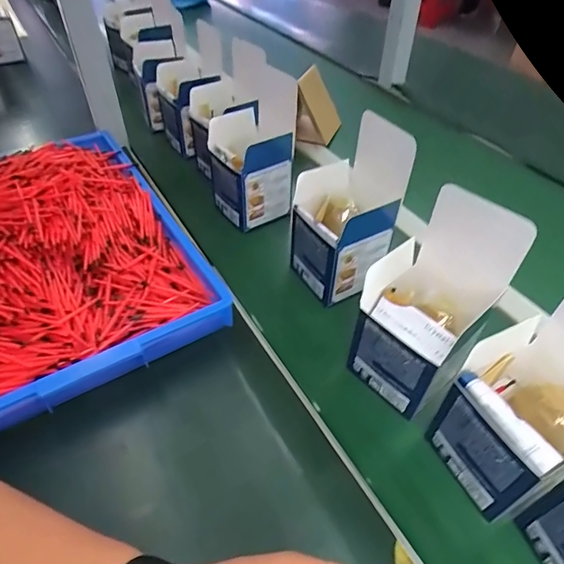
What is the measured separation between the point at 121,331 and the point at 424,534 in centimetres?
34.6

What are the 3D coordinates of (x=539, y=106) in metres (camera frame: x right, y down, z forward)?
(0.807, -0.550, 1.349)

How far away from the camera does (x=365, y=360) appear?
40.5 centimetres

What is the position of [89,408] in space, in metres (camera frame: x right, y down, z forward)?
(-0.181, 0.118, 0.404)

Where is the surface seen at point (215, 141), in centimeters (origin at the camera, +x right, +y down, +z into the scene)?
(-8.8, -18.6, 57.0)

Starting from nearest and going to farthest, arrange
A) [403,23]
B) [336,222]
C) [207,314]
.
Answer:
1. [207,314]
2. [336,222]
3. [403,23]

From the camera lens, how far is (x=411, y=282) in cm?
41.3

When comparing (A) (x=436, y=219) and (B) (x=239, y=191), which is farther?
(B) (x=239, y=191)

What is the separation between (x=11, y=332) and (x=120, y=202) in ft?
0.678

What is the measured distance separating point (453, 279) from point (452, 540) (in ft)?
0.761

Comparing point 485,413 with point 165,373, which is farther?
point 165,373

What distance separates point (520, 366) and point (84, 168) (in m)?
0.556

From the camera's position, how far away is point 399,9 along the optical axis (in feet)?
2.710

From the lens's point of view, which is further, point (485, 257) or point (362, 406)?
point (362, 406)

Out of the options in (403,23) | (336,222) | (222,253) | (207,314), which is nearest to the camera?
(207,314)

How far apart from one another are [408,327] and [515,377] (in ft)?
0.293

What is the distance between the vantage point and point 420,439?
1.268 feet

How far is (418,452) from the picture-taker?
15.23 inches

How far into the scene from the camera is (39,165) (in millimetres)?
559

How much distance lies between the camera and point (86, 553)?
26.4 cm

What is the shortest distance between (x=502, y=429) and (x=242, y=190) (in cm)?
39.3

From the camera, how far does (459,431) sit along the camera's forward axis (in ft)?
1.098

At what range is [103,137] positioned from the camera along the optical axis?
0.680 m
